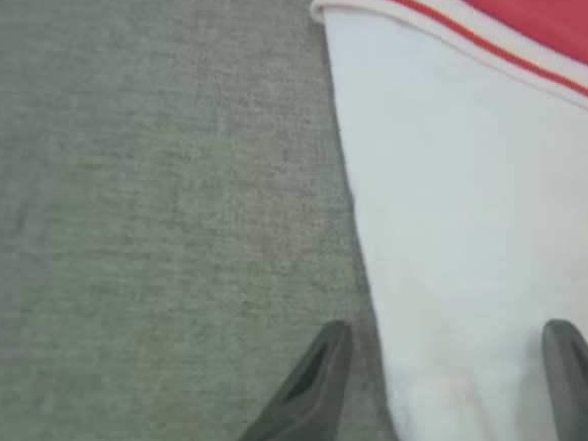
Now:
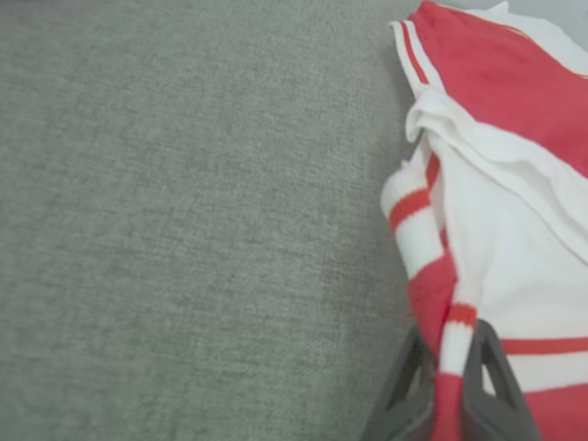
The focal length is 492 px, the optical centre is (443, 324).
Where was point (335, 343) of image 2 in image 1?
[212, 135]
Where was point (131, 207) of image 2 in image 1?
out of view
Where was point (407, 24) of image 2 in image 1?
out of view
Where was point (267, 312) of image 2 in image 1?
[132, 108]
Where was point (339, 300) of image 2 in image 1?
[218, 96]
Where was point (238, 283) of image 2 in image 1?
[98, 84]
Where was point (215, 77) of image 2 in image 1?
out of view
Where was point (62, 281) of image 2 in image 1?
out of view
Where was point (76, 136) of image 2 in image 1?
out of view
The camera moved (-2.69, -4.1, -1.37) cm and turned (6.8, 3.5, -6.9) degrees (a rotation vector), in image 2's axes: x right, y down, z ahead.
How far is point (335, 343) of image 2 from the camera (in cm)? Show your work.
Match in image 1: (212, 135)
Lens distortion: small
Without the rotation = (212, 135) rotated by (-6.8, -3.5, 6.9) degrees = (206, 167)
Disparity in y = 167 - 343 = -176 px
Pixels from centre = 167 - 324 = -157 px
Depth = (focal length * move down - pixels from centre * move ahead) / disparity = (492 * (-4.1) - (-157) * (-1.37)) / (-176) = (-2017.2 - 215.09) / (-176) = -2232.29 / (-176) = 12.7 cm
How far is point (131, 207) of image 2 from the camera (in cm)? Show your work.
Match in image 1: out of view, so can't triangulate
Depth ~ 12.3 cm
